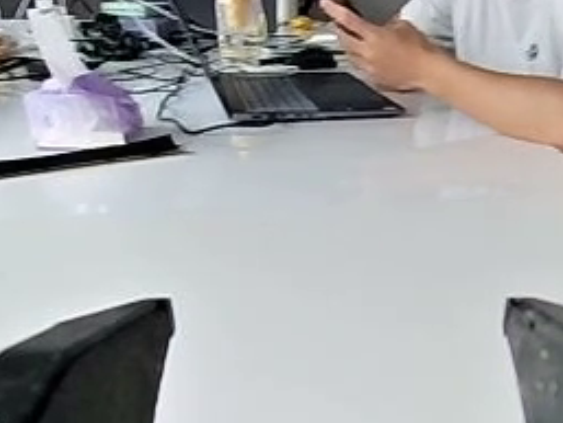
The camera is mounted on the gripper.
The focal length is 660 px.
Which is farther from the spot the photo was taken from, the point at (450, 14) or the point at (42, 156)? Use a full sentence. Of the two, the point at (450, 14) and the point at (42, 156), the farther is the point at (450, 14).
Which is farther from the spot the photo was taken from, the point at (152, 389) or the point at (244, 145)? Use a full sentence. Of the two, the point at (152, 389) and the point at (244, 145), the farther is the point at (244, 145).
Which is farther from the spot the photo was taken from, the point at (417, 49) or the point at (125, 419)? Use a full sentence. Of the two, the point at (417, 49) and the point at (125, 419), the farther is the point at (417, 49).
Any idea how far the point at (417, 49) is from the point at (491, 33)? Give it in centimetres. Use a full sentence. The point at (417, 49) and the point at (491, 33) sit about 15.6 centimetres from each other.
